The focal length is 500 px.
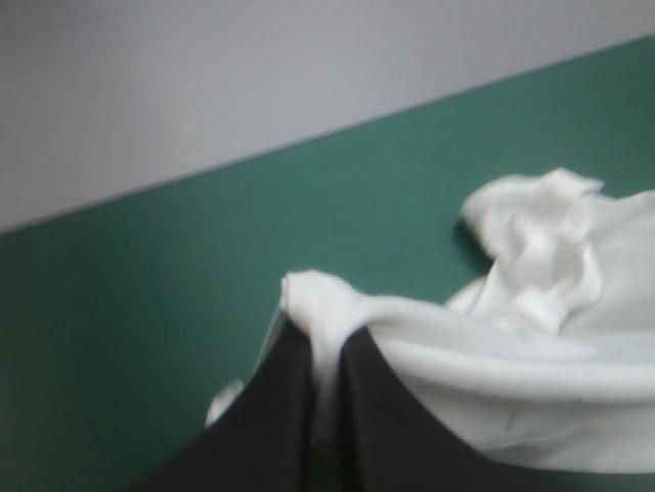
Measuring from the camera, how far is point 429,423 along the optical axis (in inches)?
2.95

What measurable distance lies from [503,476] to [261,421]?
34 mm

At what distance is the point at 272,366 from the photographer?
0.092 metres

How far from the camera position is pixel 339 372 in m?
0.101

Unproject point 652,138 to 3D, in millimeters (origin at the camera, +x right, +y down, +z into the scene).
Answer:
(369, -92, 574)

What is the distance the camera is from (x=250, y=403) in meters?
0.080

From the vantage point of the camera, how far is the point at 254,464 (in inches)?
2.49

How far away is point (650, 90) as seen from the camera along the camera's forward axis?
0.632 m

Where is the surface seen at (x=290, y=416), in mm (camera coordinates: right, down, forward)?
(-5, 29, 76)

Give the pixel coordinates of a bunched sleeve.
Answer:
(537, 246)

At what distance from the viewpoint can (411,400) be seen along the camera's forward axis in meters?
0.082

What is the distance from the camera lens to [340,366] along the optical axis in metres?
0.099
